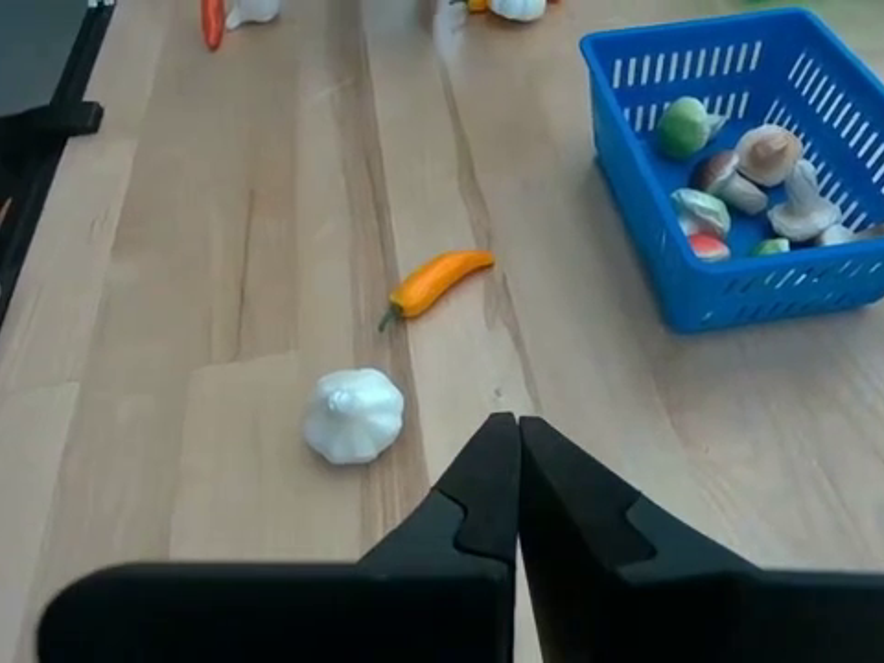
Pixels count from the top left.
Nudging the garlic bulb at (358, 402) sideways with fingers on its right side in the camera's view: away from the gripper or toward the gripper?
away from the gripper

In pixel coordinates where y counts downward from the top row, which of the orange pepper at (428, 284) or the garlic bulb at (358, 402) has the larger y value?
the garlic bulb

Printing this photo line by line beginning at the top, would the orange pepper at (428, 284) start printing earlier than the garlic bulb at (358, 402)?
yes

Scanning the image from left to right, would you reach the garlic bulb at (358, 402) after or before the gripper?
before

